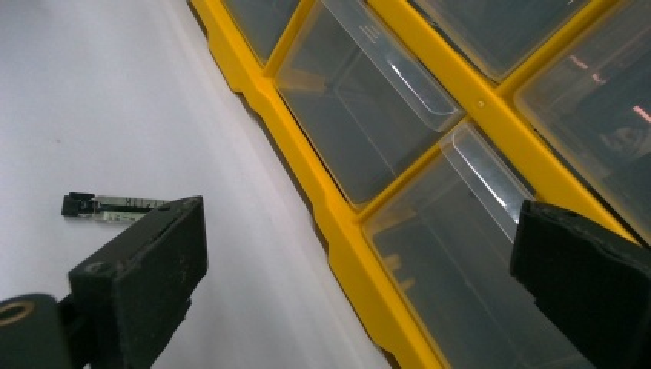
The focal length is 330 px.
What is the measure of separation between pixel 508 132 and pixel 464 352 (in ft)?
0.33

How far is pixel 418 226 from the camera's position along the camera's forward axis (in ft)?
0.53

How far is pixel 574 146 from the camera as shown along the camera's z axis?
0.12 m

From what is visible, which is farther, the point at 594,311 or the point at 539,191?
the point at 539,191

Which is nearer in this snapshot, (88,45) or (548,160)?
(548,160)

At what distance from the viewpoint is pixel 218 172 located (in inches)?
7.40

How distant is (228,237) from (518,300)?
0.13 m

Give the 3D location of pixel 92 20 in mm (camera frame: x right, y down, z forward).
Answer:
(-147, -104, 210)

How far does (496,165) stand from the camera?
0.416 feet

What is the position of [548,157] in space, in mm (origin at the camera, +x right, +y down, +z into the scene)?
(80, -10, 119)

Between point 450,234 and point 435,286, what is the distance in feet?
0.09

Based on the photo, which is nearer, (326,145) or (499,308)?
(499,308)

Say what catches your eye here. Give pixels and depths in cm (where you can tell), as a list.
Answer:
- clear drawers (361, 116)
- tube (106, 206): 13.6 cm

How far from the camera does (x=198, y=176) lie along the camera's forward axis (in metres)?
0.18

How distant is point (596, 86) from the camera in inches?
4.51

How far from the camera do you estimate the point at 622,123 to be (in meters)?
0.11

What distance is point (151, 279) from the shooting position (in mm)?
66

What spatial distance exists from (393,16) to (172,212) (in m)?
0.13
